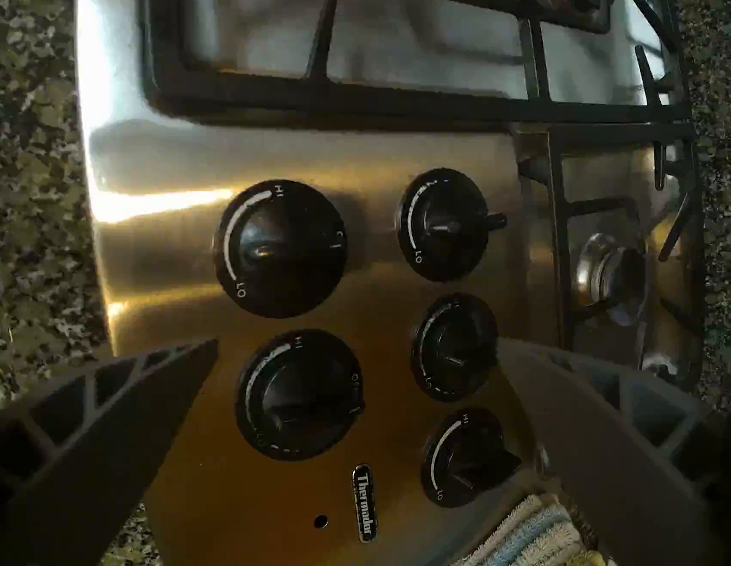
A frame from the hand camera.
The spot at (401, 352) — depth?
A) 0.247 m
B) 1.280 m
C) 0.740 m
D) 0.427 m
A

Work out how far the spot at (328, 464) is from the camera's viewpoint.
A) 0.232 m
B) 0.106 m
A

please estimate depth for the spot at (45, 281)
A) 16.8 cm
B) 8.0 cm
A

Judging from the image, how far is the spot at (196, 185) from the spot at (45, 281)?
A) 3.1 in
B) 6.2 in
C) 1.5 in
A

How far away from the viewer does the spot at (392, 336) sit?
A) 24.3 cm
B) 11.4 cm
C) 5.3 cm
A

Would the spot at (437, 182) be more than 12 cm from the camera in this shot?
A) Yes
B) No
A

